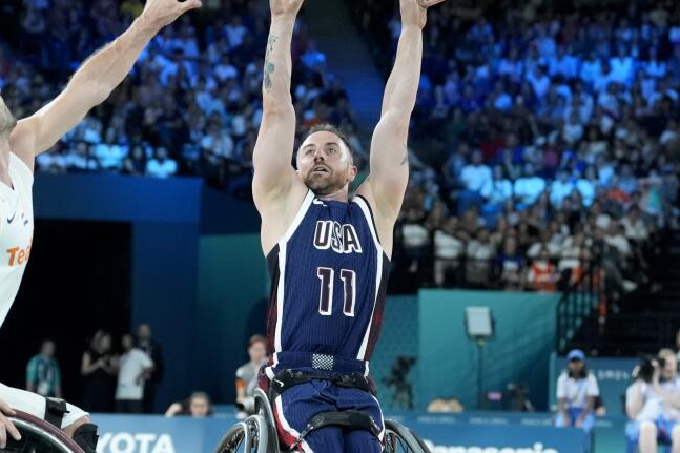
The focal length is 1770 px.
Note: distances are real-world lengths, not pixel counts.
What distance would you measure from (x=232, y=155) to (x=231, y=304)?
2.30 metres

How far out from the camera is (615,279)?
78.4 feet

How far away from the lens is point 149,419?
20.5 metres

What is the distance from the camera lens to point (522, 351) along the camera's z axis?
24.0 m

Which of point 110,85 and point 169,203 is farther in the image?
point 169,203

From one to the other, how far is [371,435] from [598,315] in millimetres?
16868

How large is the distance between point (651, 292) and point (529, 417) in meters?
3.88

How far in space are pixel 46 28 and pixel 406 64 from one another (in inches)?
851

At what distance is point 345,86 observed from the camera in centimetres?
3037

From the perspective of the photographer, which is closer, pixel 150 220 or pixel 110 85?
pixel 110 85

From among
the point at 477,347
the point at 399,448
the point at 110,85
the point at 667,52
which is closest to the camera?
the point at 110,85

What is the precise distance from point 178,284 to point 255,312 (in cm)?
142

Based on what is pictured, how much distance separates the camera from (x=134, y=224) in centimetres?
2569

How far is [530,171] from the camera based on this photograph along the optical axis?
87.4 ft

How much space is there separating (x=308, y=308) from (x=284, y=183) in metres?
0.53

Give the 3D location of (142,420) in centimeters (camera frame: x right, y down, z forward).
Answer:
(-230, 226, 2050)

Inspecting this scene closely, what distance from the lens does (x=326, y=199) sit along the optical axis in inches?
285

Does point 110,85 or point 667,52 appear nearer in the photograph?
point 110,85

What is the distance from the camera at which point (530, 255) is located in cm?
2427

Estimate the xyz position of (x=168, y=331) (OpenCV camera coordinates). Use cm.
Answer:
(-255, 157, 2633)

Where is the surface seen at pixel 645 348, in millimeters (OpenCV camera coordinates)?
(3985, 1591, 23372)

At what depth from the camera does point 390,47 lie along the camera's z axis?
30.5 m

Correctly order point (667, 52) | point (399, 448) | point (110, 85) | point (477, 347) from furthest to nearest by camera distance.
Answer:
point (667, 52) → point (477, 347) → point (399, 448) → point (110, 85)
